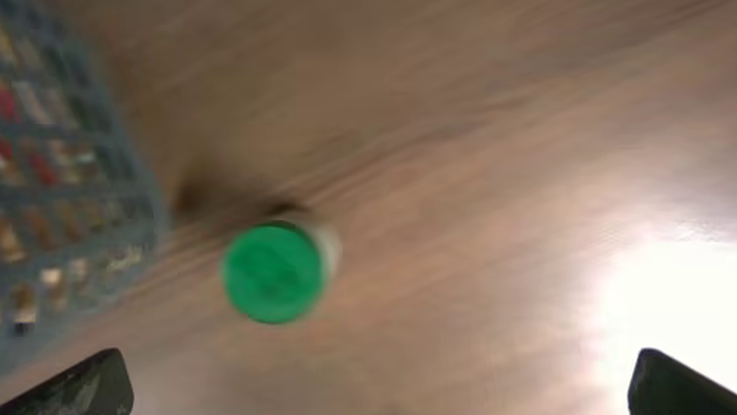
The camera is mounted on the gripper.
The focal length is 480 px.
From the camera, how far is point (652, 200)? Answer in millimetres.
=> 369 millimetres
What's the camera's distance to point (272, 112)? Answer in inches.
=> 15.0 inches
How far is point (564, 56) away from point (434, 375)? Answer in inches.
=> 10.9 inches
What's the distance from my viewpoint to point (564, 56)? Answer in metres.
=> 0.361 metres
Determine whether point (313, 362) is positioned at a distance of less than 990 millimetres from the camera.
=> yep
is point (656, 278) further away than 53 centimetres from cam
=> nope
